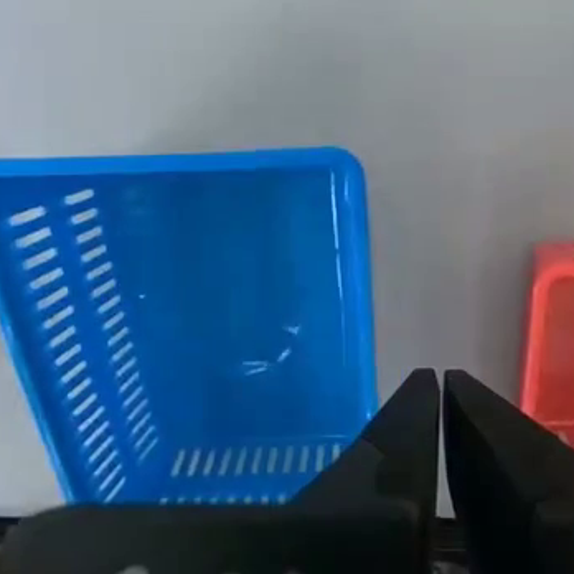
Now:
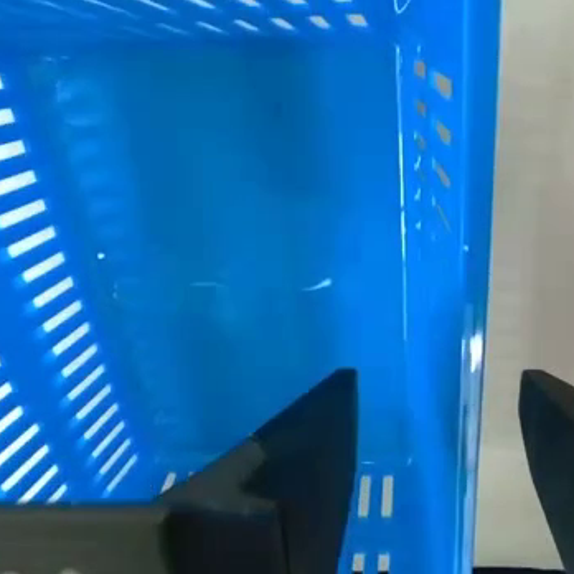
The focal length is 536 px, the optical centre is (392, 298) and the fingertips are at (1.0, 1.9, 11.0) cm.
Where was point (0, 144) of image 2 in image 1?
[95, 247]
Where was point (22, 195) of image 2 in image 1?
[105, 276]
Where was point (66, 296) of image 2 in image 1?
[124, 339]
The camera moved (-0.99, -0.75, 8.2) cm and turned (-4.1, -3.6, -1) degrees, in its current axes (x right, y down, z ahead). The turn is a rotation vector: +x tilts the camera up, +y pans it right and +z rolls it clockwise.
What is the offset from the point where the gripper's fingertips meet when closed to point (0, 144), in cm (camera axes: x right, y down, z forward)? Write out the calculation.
Same point in image 1: (95, 247)
Lens distortion: small
Without the rotation = (95, 247) rotated by (4.1, 3.6, 1) degrees = (136, 205)
Disparity in x = 136 − 0 = 136 px
Pixels from centre = 136 − 392 = -256 px
Depth = (focal length × move right − pixels from centre × move ahead) ÷ disparity = (536 × (-0.99) − (-256) × 8.2) ÷ 136 = (-530.64 − (-2099.2)) ÷ 136 = 1568.56 ÷ 136 = 11.5 cm
Right of the camera = (x − centre x) × depth ÷ focal length = (0 − 392) × 11.5 ÷ 536 = -8.4 cm
Down from the camera = (y − centre y) × depth ÷ focal length = (144 − 298) × 11.5 ÷ 536 = -3.3 cm
From the fingertips = (right, down, depth) − fingertips = (-8.4, -3.3, 11.5) − (1.0, 1.9, 11.0) = (-9.4, -5.2, 0.5) cm
Between the fingers? no
